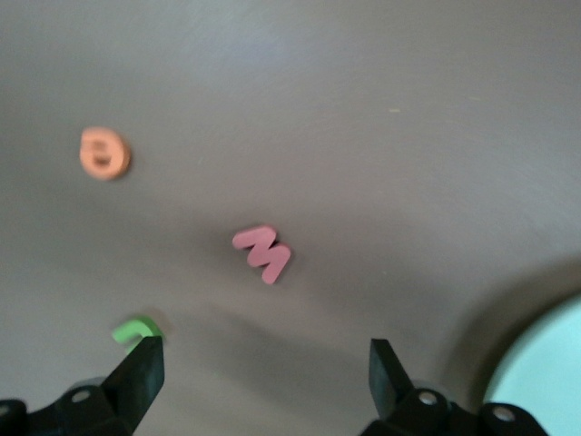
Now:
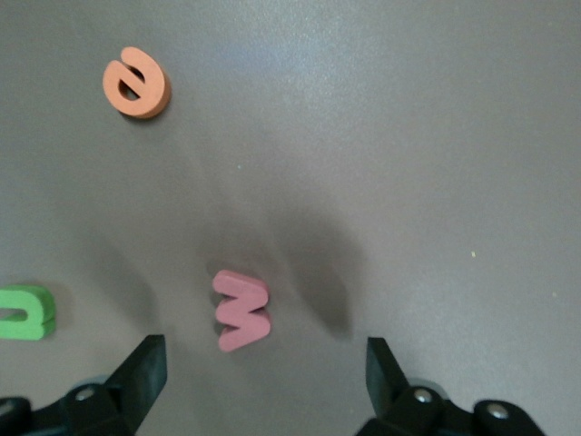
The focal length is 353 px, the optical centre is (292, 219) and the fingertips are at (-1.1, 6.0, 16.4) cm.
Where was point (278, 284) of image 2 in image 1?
[278, 219]
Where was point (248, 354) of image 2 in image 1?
[290, 277]
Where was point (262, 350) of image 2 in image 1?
[296, 268]
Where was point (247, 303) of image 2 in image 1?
[264, 244]
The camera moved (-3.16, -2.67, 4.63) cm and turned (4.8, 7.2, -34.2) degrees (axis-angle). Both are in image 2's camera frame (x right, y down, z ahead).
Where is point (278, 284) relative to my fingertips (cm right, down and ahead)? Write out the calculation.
In image 1: (278, 219)
Lens distortion: small
With the camera's turn undone = (278, 219) rotated by (-4.8, -7.2, 34.2) degrees = (229, 226)
Parallax in y = 226 - 284 = -58 px
Pixels from centre = 226 - 219 = 7 px
Depth = (focal length * move down - pixels from centre * move ahead) / parallax = (353 * (-2.67) - 7 * 4.63) / (-58) = (-942.51 - 32.41) / (-58) = -974.92 / (-58) = 16.8 cm
Right of the camera = (x - centre x) * depth / focal length = (278 - 292) * 16.8 / 353 = -0.7 cm
Down from the camera = (y - centre y) * depth / focal length = (284 - 219) * 16.8 / 353 = 3.1 cm
From the fingertips = (right, down, depth) - fingertips = (-0.7, 3.1, 16.8) - (-1.1, 6.0, 16.4) = (0.4, -2.9, 0.4) cm
Is that point where the fingertips would close? no
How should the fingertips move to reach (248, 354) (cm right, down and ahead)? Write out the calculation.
In image 1: (290, 277)
Lens distortion: small
With the camera's turn undone = (290, 277) rotated by (-4.8, -7.2, 34.2) degrees = (205, 283)
Parallax in y = 283 - 354 = -71 px
Pixels from centre = 283 - 219 = 64 px
Depth = (focal length * move down - pixels from centre * move ahead) / parallax = (353 * (-2.67) - 64 * 4.63) / (-71) = (-942.51 - 296.32) / (-71) = -1238.83 / (-71) = 17.4 cm
Right of the camera = (x - centre x) * depth / focal length = (248 - 292) * 17.4 / 353 = -2.2 cm
Down from the camera = (y - centre y) * depth / focal length = (354 - 219) * 17.4 / 353 = 6.7 cm
From the fingertips = (right, down, depth) - fingertips = (-2.2, 6.7, 17.4) - (-1.1, 6.0, 16.4) = (-1.1, 0.7, 1.0) cm
Is that point where the fingertips would close? maybe
